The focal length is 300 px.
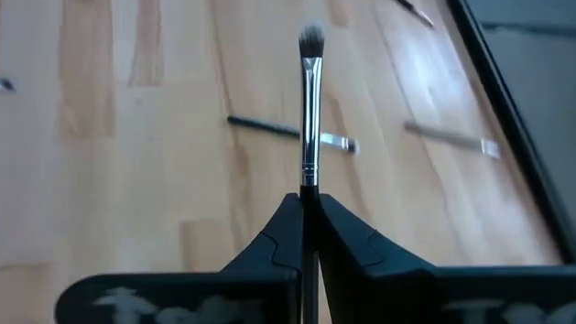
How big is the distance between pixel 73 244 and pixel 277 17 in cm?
29.8

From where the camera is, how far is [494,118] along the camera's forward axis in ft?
1.284

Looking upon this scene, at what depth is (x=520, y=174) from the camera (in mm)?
372

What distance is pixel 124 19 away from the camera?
28.7cm

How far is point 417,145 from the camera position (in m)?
0.341

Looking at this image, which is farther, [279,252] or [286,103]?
[286,103]

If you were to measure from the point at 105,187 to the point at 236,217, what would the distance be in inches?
4.22

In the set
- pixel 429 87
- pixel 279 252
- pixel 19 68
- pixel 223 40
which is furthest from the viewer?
pixel 429 87

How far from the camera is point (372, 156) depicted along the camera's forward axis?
1.046ft

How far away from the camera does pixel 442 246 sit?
1.011 feet

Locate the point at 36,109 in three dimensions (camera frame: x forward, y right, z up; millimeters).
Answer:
(240, -206, 43)

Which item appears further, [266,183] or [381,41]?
[381,41]

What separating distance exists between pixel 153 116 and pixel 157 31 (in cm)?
9.4

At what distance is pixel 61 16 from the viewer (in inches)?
10.65

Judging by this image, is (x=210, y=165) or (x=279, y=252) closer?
(x=279, y=252)

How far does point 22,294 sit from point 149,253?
0.081 metres

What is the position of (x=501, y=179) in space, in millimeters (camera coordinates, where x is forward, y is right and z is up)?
(360, 258, -22)

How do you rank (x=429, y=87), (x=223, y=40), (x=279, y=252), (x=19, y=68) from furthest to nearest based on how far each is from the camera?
(x=429, y=87) > (x=223, y=40) > (x=19, y=68) > (x=279, y=252)

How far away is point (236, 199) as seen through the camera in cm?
26.4

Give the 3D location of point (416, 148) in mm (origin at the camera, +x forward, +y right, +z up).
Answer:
(339, 145, 15)

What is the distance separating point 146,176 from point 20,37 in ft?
0.539

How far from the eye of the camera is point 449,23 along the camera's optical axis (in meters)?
0.428

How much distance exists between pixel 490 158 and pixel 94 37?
1.482 feet
